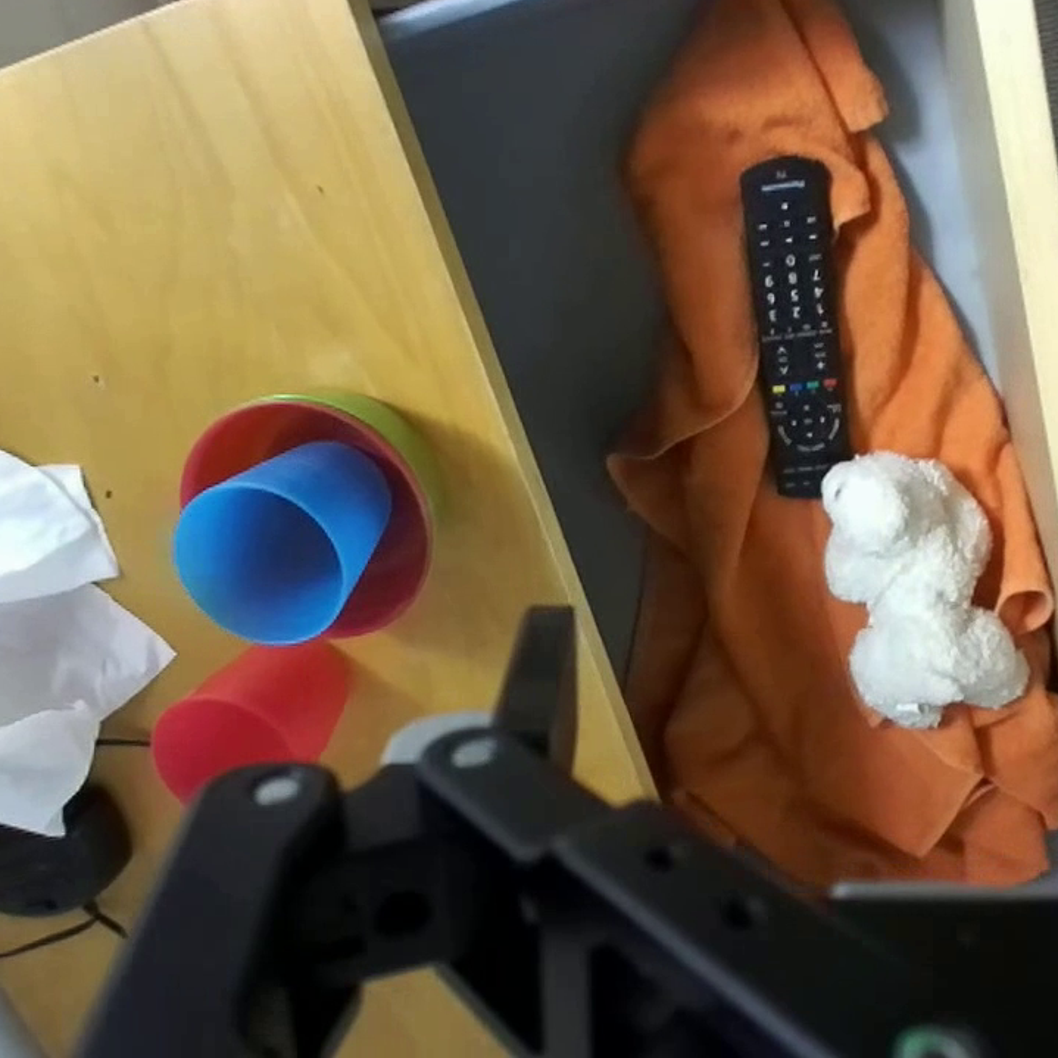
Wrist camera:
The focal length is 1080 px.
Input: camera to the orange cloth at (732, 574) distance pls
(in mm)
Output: ~733 mm
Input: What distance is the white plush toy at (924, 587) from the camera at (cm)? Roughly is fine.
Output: ~65 cm
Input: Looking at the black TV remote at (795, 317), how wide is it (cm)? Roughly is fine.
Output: ~5 cm
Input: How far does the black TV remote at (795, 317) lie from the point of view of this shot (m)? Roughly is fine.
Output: ~0.66 m
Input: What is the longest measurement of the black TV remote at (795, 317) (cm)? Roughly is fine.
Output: ~21 cm
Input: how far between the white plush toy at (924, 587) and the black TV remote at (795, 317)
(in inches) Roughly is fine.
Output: ~7 in
